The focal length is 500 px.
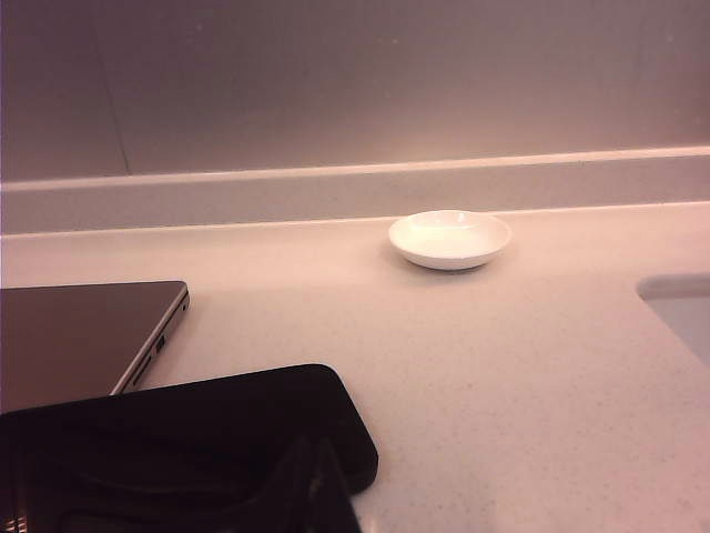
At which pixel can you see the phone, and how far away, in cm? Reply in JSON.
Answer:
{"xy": [183, 445], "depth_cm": 23.2}

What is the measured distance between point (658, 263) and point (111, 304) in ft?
1.315

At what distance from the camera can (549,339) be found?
31.0 centimetres

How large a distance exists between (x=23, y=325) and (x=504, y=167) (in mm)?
414

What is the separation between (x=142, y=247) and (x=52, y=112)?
0.163 meters

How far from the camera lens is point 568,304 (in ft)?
1.135

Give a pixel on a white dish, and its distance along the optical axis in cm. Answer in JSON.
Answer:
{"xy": [449, 238], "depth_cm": 44.2}

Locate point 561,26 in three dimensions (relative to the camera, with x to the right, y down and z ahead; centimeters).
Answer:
(17.9, -21.4, 45.4)

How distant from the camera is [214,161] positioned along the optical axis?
51.0cm

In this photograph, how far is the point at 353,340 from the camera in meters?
0.319

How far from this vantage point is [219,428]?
24.1 centimetres

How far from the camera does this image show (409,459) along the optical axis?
231 millimetres

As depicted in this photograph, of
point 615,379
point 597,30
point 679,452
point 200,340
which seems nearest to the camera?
point 679,452

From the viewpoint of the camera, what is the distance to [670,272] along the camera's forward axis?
0.381 m

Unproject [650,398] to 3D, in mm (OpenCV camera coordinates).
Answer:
(148, 68, 259)

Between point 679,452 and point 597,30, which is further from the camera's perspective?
point 597,30

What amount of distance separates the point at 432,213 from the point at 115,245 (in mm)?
298

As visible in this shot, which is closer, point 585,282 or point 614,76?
point 585,282

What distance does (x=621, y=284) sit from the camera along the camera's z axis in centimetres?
36.7
